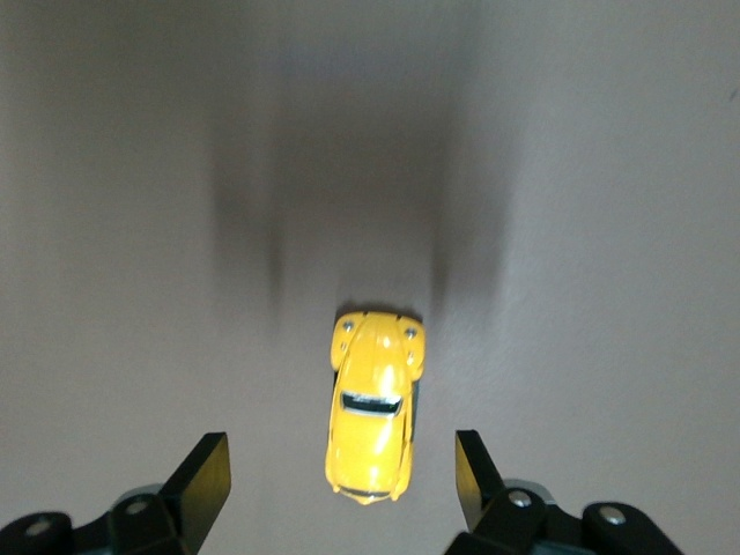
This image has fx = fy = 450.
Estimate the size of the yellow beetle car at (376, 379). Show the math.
True span ≈ 9.6 cm
Edge pixels: (369, 503), (380, 312)
Span in the image = √((380 − 369)² + (503 − 312)²) = 191 px
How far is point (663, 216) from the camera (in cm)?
20.9
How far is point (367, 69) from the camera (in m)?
0.209
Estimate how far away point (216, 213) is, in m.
0.231
